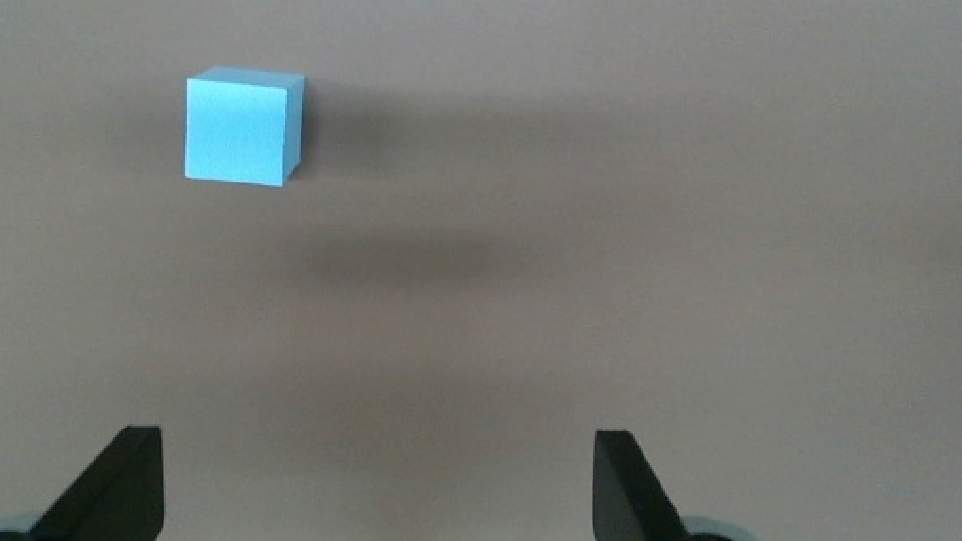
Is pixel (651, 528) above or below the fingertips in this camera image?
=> below
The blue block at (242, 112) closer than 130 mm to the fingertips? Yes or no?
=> no
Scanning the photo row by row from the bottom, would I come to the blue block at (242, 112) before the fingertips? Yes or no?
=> no
